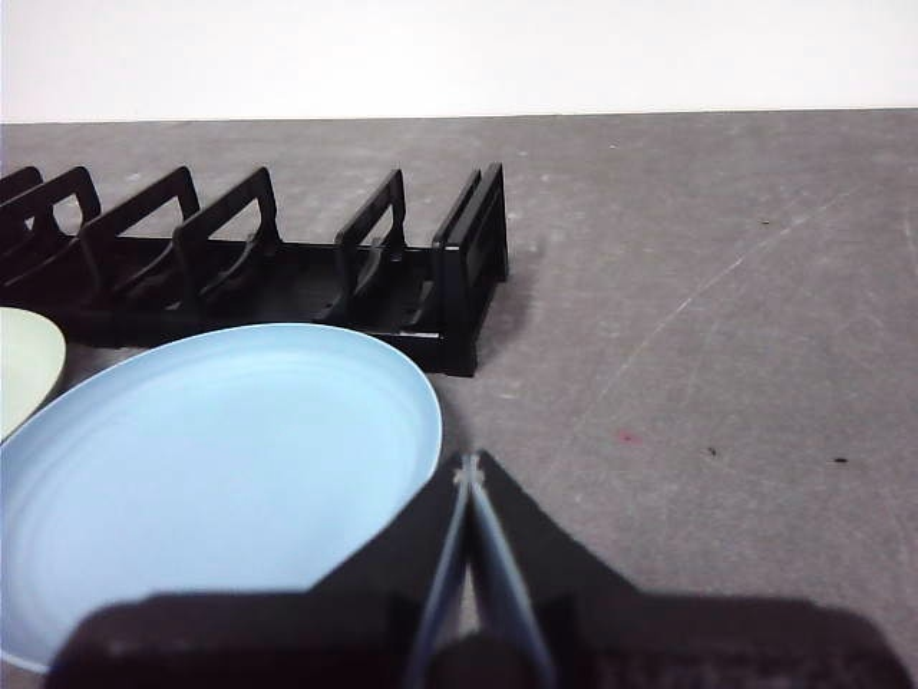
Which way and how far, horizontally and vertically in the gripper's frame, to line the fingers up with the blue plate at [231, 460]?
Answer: left 11.5 cm, then down 9.5 cm
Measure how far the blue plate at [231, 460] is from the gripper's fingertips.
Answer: roughly 21.7 cm
